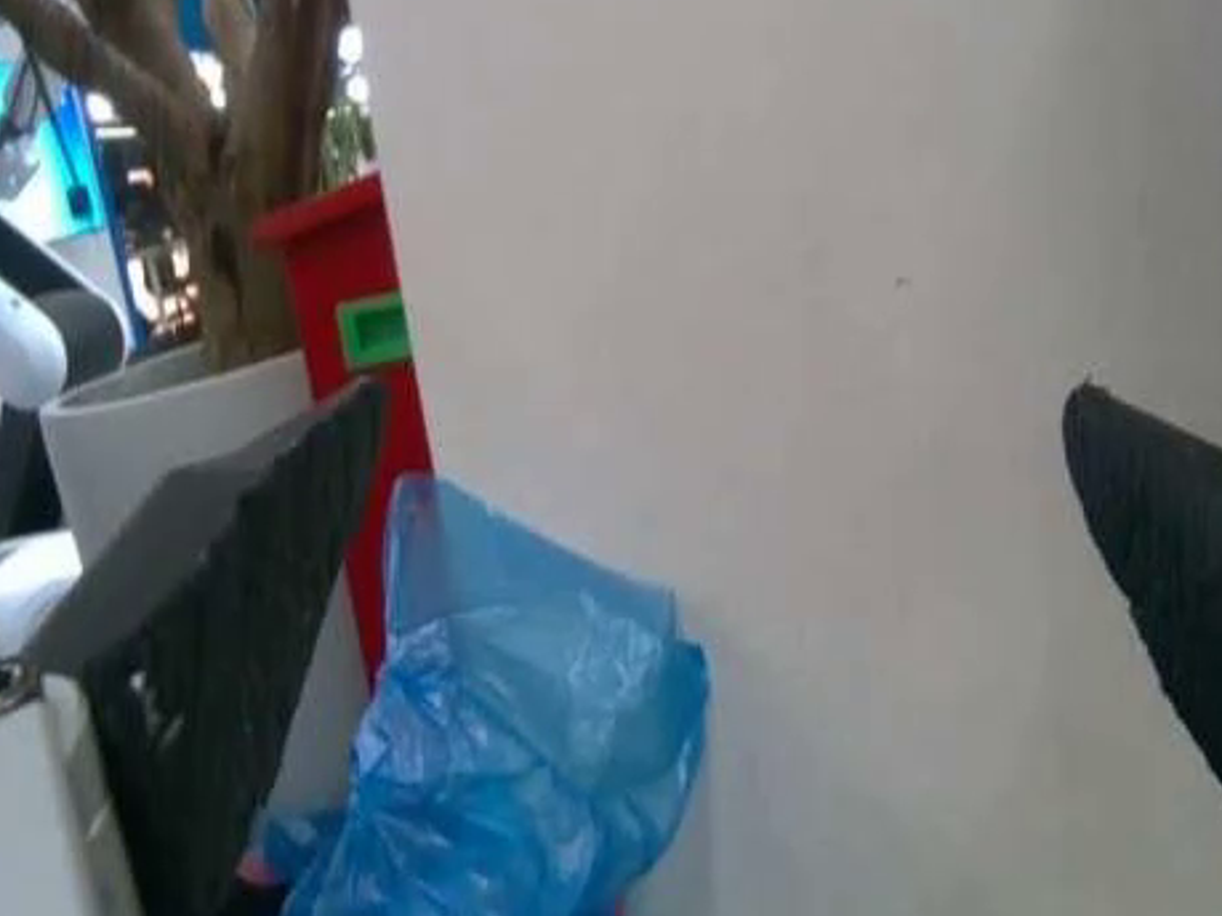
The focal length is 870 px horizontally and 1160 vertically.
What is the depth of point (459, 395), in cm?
48.8
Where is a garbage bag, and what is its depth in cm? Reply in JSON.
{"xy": [531, 738], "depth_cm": 42.7}
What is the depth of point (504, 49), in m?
0.45
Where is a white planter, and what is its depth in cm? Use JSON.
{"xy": [158, 416], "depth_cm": 73.6}
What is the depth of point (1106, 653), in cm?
44.8
